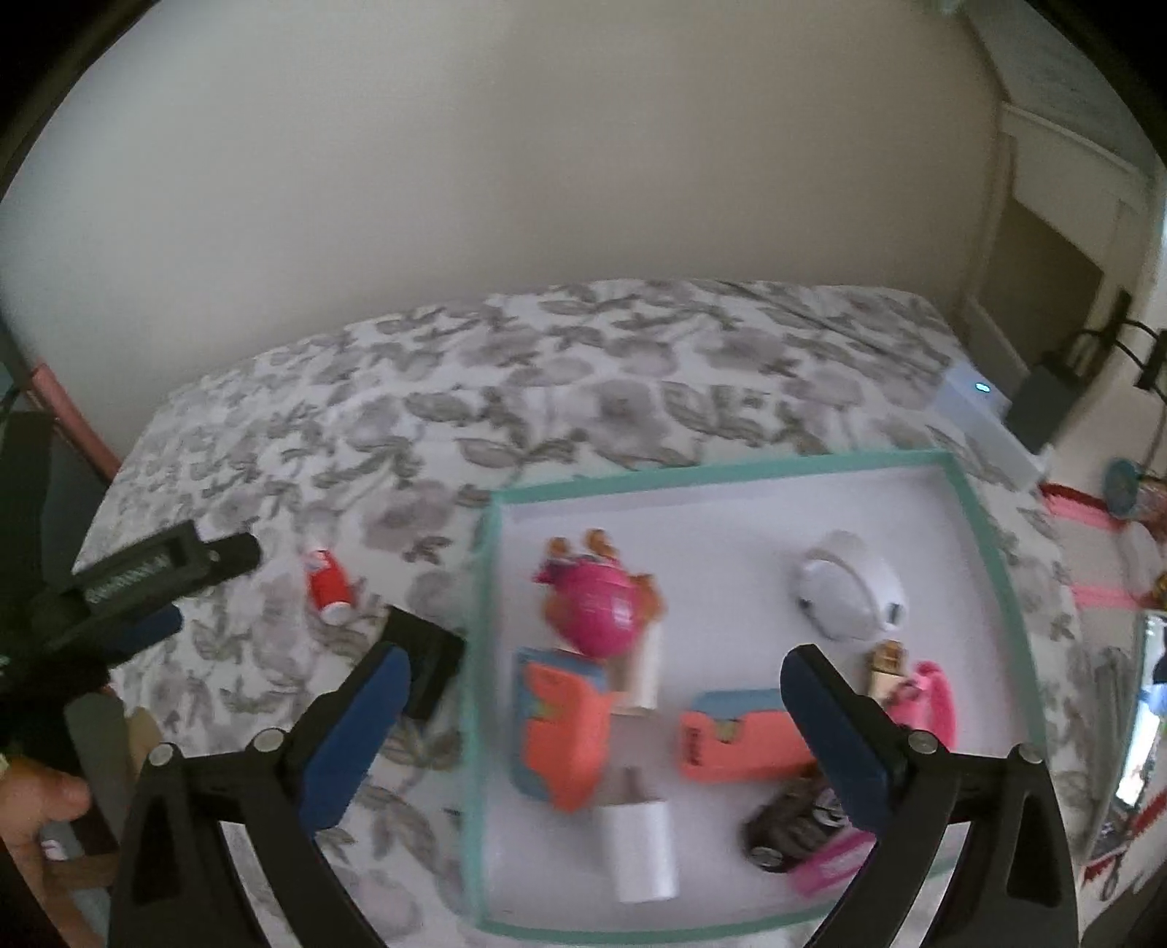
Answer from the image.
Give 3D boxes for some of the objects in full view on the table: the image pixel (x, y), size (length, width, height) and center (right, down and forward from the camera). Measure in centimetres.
red and white bottle: [330, 589], [5.6, 2.8, 1.9], [-16.8, 7.0, 25.9] cm

